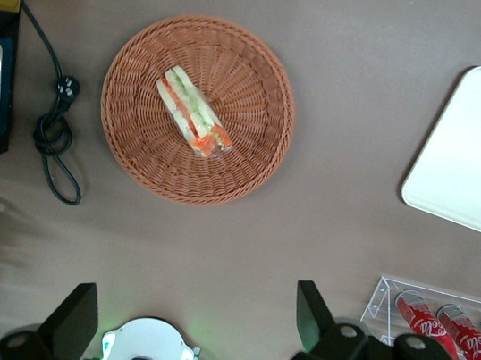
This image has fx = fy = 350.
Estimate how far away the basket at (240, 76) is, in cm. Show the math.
Actual size ≈ 29.1 cm
Edge pixels: (111, 66), (285, 153)
Size in the image = sqrt((285 - 111)^2 + (153 - 66)^2) = 195 px
Depth = focal length * actual size / size in the image = 350 * 29.1 / 195 = 52.2 cm
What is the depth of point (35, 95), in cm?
57.0
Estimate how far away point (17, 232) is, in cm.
64.1
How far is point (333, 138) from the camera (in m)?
0.599
